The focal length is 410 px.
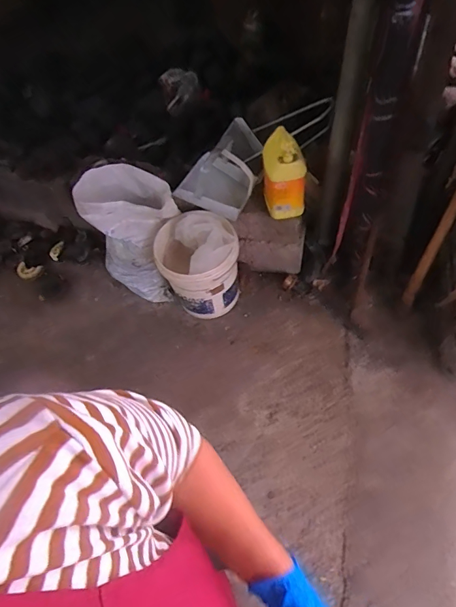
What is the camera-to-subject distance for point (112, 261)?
68.58 inches

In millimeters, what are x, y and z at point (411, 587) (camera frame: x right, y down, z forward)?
(513, 795, 1140)

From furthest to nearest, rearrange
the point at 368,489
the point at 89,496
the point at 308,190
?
the point at 308,190
the point at 368,489
the point at 89,496

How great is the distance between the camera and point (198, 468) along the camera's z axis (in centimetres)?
41.7

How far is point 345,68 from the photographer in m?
1.205

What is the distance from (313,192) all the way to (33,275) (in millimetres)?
1338

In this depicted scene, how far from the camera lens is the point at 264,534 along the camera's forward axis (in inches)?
15.64

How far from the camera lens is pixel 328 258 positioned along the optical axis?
5.597 feet

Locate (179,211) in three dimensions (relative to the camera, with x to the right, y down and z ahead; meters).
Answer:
(-0.185, -0.356, 1.568)

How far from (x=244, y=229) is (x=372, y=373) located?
0.742 metres

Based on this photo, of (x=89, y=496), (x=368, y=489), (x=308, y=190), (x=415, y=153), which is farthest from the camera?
(x=308, y=190)

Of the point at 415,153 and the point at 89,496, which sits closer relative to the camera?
the point at 89,496

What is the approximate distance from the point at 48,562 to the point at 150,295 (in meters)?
1.621

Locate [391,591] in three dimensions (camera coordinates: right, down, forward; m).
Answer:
(0.459, 0.807, 1.143)

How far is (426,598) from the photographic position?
111.9 cm

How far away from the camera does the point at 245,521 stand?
400 mm

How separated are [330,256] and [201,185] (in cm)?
61.0

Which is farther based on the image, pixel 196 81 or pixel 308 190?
pixel 196 81

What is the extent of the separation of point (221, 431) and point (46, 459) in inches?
51.41

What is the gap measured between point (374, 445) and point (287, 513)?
36.4cm

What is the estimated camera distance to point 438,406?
4.611 ft

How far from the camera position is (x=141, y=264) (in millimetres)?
1673

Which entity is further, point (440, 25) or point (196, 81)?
point (196, 81)
